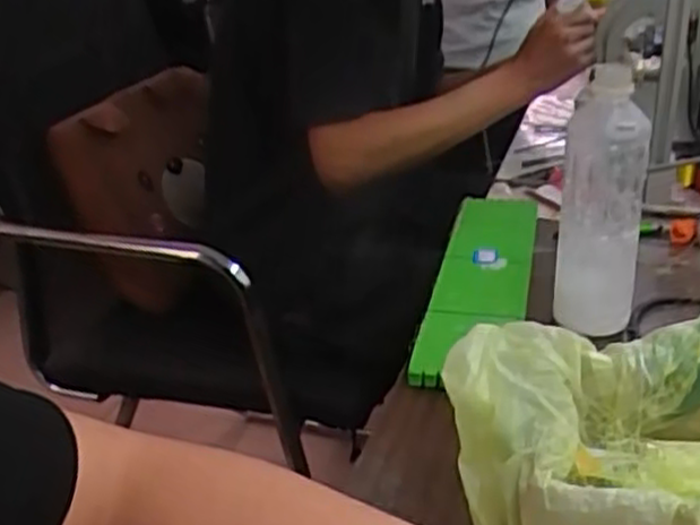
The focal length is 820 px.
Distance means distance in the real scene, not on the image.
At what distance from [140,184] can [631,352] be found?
1.017 m

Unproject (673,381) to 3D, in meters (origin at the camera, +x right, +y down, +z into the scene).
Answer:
(0.181, 0.067, 0.451)

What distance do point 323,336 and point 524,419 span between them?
694mm

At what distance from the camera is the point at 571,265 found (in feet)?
2.318

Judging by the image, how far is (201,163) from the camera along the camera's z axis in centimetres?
147.6

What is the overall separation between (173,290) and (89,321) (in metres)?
0.163

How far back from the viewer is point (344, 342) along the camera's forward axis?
42.98 inches

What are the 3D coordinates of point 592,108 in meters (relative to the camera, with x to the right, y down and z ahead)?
(0.198, -0.126, 0.663)

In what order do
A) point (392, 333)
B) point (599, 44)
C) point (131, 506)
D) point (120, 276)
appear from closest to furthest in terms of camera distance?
point (131, 506), point (392, 333), point (599, 44), point (120, 276)

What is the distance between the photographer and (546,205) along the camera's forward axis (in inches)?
38.78

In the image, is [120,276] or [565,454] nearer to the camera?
[565,454]

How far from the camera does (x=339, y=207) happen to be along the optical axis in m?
1.133

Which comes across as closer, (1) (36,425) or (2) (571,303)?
(1) (36,425)

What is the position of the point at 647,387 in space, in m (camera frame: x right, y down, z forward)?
(0.164, 0.069, 0.447)

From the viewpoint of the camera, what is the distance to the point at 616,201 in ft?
2.124

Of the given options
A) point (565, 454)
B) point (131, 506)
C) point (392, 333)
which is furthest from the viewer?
point (392, 333)

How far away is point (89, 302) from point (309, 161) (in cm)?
45.1

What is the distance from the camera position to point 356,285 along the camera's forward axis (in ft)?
4.094

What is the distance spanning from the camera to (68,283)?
131.0cm

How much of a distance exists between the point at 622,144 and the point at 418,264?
1.770 ft

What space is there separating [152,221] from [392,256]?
367mm

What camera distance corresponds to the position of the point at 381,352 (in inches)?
41.78

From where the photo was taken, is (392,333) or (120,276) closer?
(392,333)
